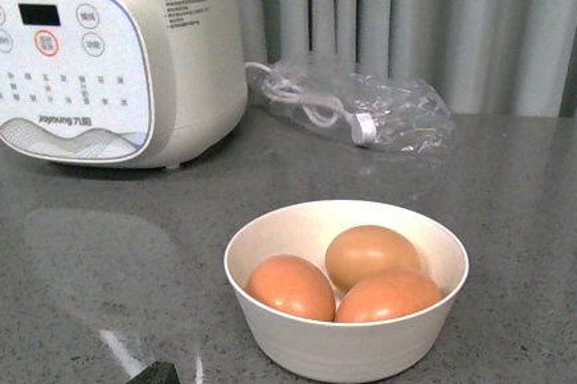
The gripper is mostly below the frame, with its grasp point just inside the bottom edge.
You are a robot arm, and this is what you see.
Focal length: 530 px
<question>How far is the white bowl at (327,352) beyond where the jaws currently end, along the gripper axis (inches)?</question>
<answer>Around 3.9 in.</answer>
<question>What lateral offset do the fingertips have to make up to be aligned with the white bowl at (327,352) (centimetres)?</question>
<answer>Left 1.4 cm.</answer>
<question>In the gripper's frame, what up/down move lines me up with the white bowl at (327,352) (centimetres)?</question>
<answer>Down 7.6 cm.</answer>
